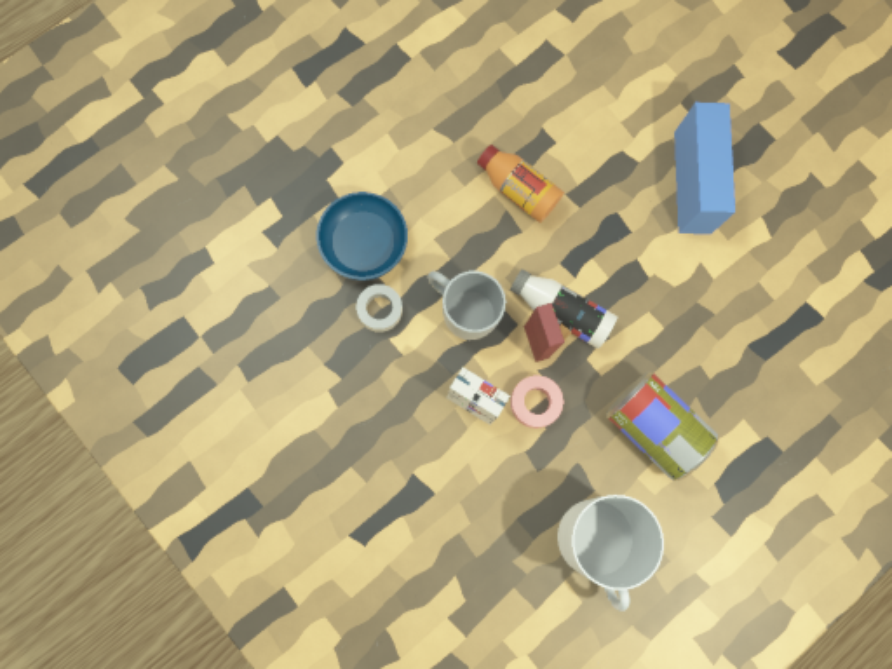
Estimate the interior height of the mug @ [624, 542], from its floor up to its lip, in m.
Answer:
0.105
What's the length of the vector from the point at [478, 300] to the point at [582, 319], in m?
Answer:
0.129
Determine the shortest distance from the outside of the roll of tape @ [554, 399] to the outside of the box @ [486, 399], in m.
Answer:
0.011
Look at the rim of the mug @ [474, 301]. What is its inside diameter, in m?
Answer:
0.066
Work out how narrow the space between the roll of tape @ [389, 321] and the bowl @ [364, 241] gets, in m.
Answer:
0.007
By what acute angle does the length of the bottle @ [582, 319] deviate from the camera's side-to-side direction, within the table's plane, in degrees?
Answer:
30
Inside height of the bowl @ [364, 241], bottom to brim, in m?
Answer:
0.024
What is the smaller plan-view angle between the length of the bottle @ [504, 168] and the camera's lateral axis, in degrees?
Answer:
40
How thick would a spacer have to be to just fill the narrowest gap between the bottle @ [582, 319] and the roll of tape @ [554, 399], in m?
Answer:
0.061
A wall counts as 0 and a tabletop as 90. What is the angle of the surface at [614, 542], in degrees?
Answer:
90
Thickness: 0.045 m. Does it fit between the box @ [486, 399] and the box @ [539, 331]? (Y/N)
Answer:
Y.
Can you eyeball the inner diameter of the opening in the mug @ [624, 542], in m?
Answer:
0.092
